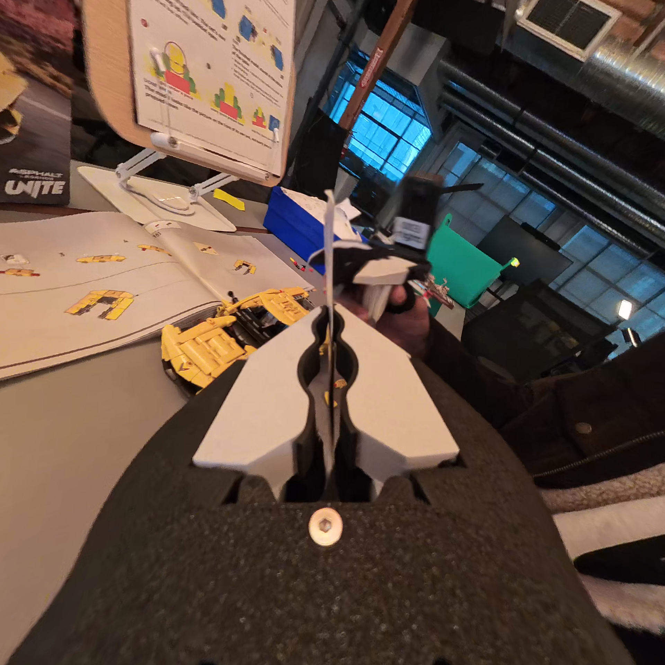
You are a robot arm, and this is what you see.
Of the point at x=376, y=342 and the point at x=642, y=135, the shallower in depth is the point at x=376, y=342.
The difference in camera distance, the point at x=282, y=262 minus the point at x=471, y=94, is -409.3 cm.
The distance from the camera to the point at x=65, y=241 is 30.7 cm.
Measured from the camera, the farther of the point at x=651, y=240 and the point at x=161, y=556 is the point at x=651, y=240.
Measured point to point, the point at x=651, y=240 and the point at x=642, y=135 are 202.2 cm apart.
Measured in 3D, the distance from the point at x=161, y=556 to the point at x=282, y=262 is 60.6 cm.
